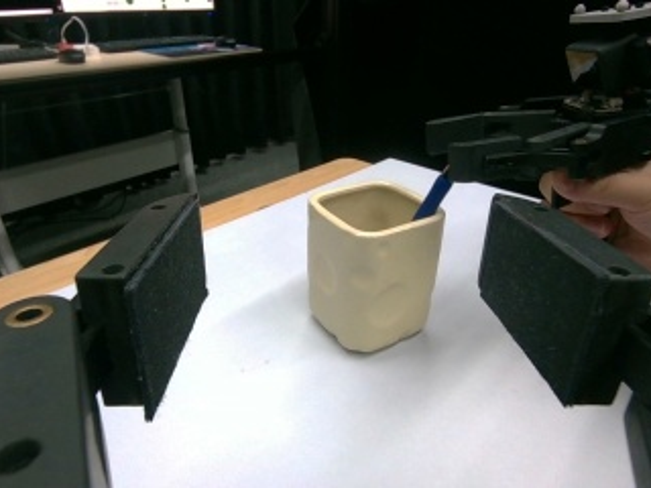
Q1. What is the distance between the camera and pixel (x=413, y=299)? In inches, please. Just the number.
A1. 13

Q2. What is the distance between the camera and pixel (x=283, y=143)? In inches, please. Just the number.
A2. 108

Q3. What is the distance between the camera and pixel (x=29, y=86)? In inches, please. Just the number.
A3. 37

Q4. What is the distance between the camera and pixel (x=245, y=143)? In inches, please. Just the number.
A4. 99

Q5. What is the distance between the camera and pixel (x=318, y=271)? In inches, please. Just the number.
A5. 13

